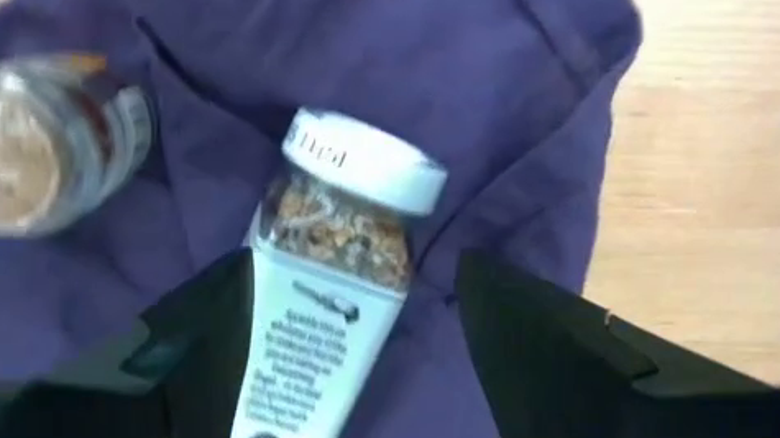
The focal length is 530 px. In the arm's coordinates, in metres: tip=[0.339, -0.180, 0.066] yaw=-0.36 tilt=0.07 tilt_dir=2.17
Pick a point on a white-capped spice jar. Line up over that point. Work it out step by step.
White-capped spice jar: pixel (332, 271)
Where the gripper would land: (363, 225)
Error right in the picture ≈ -0.007 m
Error up in the picture ≈ -0.011 m
Picture right, in the arm's axes = (cos(yaw), sin(yaw)) = (cos(-0.36), sin(-0.36)) = (0.936, -0.352)
Picture up, in the arm's axes = (-sin(yaw), cos(yaw)) = (0.352, 0.936)
Move = error right * picture right + error up * picture up = -0.007 * (0.936, -0.352) + (-0.011) * (0.352, 0.936) = (-0.010, -0.008) m
Target = tip + move = (0.339, -0.180) + (-0.010, -0.008) = (0.329, -0.188) m
Distance to move = sqrt((-0.010)^2 + (-0.008)^2) = 0.013 m
Already lined up (within 0.02 m)? 0.013 < 0.02, so yes
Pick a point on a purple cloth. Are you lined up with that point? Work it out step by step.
Purple cloth: pixel (447, 33)
Where the gripper would land: (363, 225)
Error right in the picture ≈ 0.023 m
Error up in the picture ≈ 0.044 m
Picture right, in the arm's axes = (cos(yaw), sin(yaw)) = (cos(-0.36), sin(-0.36)) = (0.936, -0.352)
Picture up, in the arm's axes = (-sin(yaw), cos(yaw)) = (0.352, 0.936)
Move = error right * picture right + error up * picture up = 0.023 * (0.936, -0.352) + 0.044 * (0.352, 0.936) = (0.037, 0.033) m
Target = tip + move = (0.339, -0.180) + (0.037, 0.033) = (0.376, -0.147) m
Distance to move = sqrt(0.037^2 + 0.033^2) = 0.050 m
Lined up (within 0.02 m)? 0.050 >= 0.02, so no
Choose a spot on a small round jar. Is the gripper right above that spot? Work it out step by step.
Small round jar: pixel (18, 148)
Where the gripper would land: (363, 225)
Error right in the picture ≈ -0.075 m
Error up in the picture ≈ 0.022 m
Picture right, in the arm's axes = (cos(yaw), sin(yaw)) = (cos(-0.36), sin(-0.36)) = (0.936, -0.352)
Picture up, in the arm's axes = (-sin(yaw), cos(yaw)) = (0.352, 0.936)
Move = error right * picture right + error up * picture up = -0.075 * (0.936, -0.352) + 0.022 * (0.352, 0.936) = (-0.062, 0.047) m
Target = tip + move = (0.339, -0.180) + (-0.062, 0.047) = (0.277, -0.133) m
Distance to move = sqrt((-0.062)^2 + 0.047^2) = 0.078 m
Lined up (within 0.02 m)? 0.078 >= 0.02, so no
